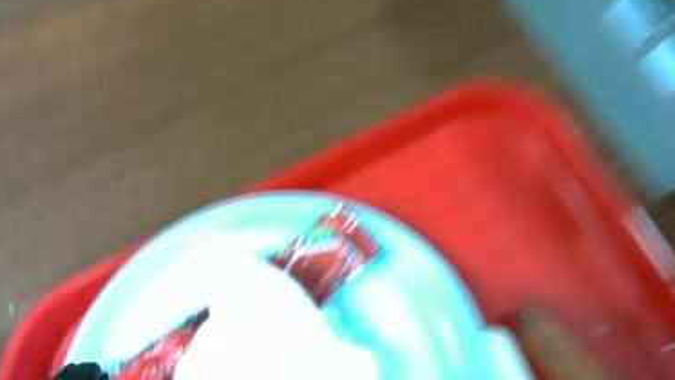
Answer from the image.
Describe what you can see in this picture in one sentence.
A blurry view shows a pale, round, plate-like object with small red patterned items by it, over a red tray on a brown wood-like surface.
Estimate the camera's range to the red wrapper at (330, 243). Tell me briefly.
Estimated at 27.8 cm.
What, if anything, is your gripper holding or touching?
The picture is too blurry and overexposed to tell whether the gripper is holding or touching anything.
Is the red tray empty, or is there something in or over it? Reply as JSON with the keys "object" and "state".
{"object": "red tray", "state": "not empty"}
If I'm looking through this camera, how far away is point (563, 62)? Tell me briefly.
Looks like 32.4 cm.
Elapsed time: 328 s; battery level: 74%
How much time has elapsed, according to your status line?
The elapsed time is 328 s.
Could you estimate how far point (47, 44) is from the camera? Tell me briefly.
33.3 cm or so.
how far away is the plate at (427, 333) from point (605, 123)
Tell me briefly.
About 16.0 cm, straight-line.
